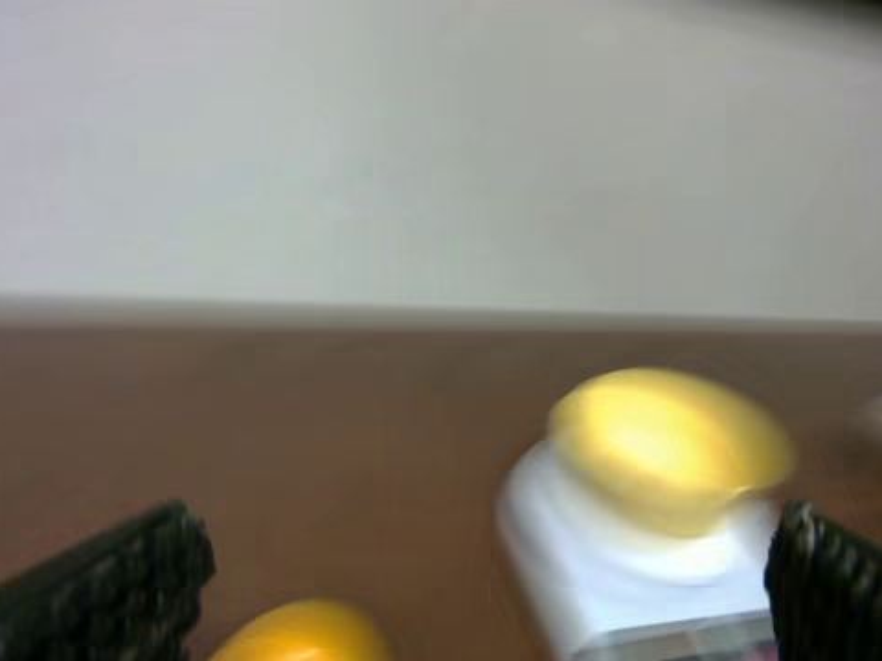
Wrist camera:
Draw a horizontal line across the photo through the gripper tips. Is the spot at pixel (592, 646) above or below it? below
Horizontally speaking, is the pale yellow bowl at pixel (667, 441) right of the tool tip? yep
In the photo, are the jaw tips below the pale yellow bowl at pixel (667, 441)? yep
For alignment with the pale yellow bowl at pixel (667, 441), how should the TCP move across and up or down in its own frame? 11.7 centimeters to the right, 17.2 centimeters down
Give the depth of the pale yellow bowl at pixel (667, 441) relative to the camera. 40.2 centimeters
